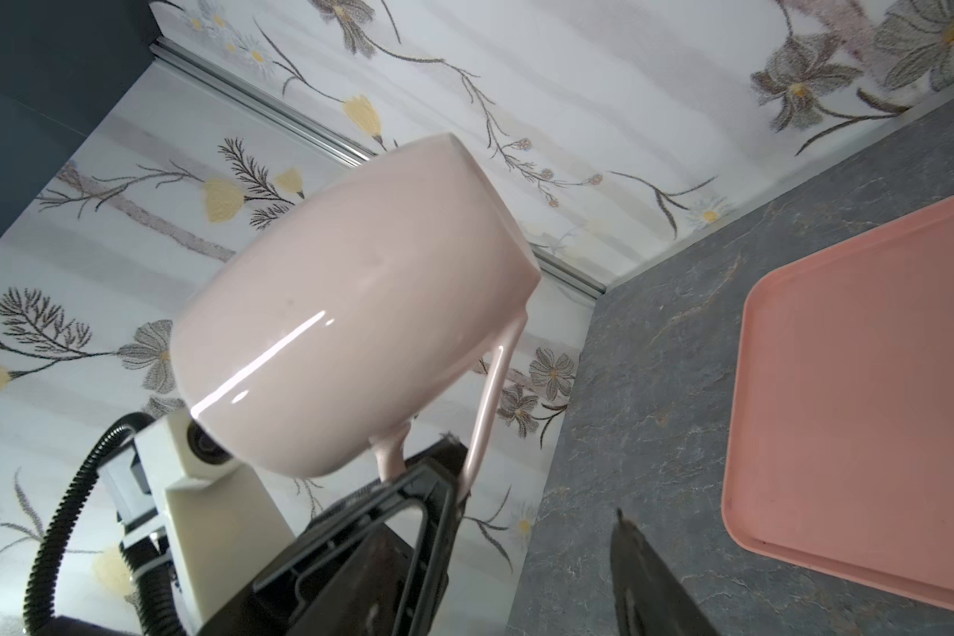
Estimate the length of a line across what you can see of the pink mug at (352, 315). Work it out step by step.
Physical size ~ 10.1 cm
Endpoints: (301, 477), (407, 145)
Size in pixels = sqrt((407 - 301)**2 + (477 - 145)**2) = 349 px
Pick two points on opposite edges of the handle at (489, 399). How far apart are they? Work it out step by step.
Physical size ~ 6.6 cm
Endpoints: (458, 499), (515, 319)
Size in pixels = sqrt((515 - 458)**2 + (499 - 319)**2) = 189 px
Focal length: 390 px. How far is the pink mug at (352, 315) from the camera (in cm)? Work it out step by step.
Distance from the camera = focal length * physical size / size in pixels = 390 * 10.1 / 349 = 11.3 cm
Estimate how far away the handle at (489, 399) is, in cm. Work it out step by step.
Distance from the camera = focal length * physical size / size in pixels = 390 * 6.6 / 189 = 13.6 cm
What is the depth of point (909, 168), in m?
0.345
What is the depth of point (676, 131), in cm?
51.3
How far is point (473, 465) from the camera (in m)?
0.139
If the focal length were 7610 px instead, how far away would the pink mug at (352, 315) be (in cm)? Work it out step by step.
Distance from the camera = focal length * physical size / size in pixels = 7610 * 10.1 / 349 = 220.2 cm
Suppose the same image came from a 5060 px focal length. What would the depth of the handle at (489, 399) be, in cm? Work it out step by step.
Distance from the camera = focal length * physical size / size in pixels = 5060 * 6.6 / 189 = 176.7 cm
